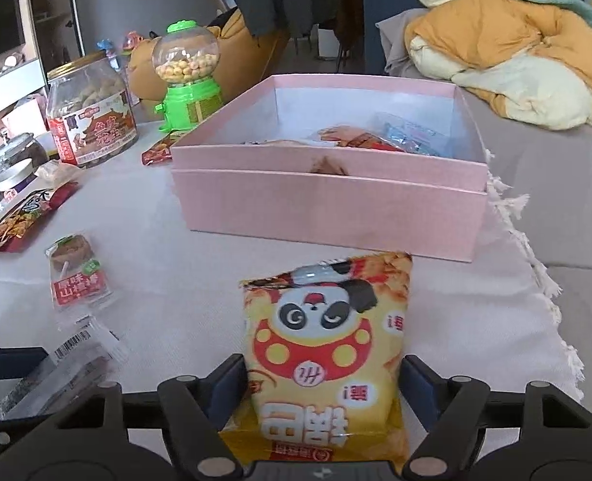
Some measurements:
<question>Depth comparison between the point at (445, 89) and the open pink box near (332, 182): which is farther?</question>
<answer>point at (445, 89)</answer>
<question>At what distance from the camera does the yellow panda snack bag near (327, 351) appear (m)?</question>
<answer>0.110</answer>
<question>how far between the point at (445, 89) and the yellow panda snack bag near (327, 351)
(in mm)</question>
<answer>313</answer>
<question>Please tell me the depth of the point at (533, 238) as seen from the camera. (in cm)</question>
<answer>36.1</answer>
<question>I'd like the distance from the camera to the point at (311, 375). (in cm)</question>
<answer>10.8</answer>
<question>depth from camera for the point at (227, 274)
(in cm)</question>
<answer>21.8</answer>
